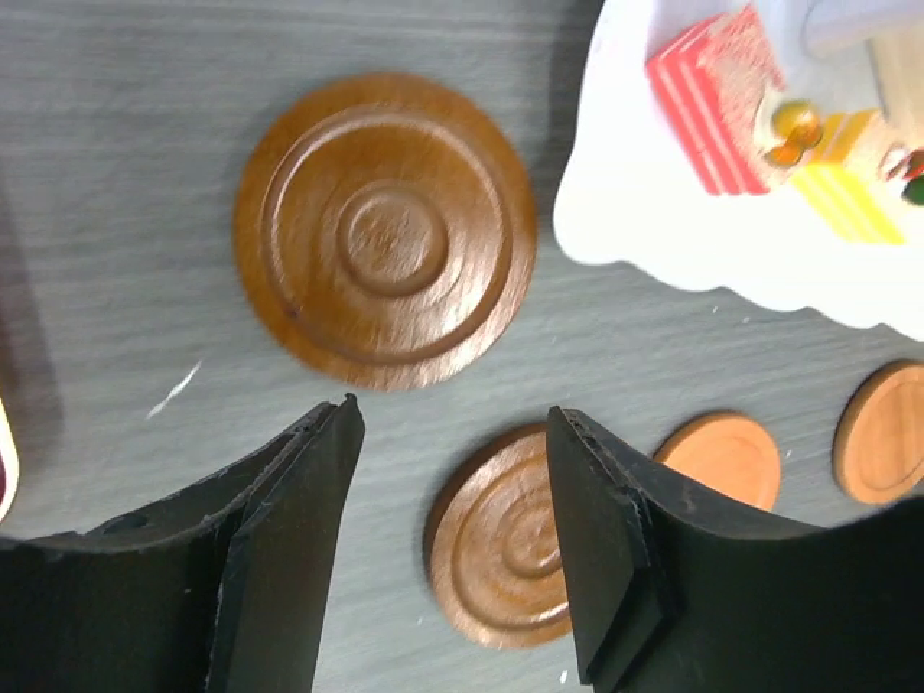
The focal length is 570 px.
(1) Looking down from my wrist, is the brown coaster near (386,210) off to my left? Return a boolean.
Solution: True
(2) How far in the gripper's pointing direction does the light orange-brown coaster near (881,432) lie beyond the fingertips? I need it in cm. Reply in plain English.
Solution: Only counting the approach direction, the light orange-brown coaster near (881,432) is forward of the fingertip plane by 8.9 centimeters.
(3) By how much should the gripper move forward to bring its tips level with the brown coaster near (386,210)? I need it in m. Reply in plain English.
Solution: Looking down the gripper's axis, the fingertips are behind the brown coaster near (386,210) by 0.081 meters.
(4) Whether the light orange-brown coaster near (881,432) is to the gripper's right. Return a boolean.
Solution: True
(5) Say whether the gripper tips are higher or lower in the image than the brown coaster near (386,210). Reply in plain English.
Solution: In the image, the gripper tips appear lower than the brown coaster near (386,210).
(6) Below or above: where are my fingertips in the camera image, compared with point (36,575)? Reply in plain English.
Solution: In the camera image, the fingertips are above point (36,575).
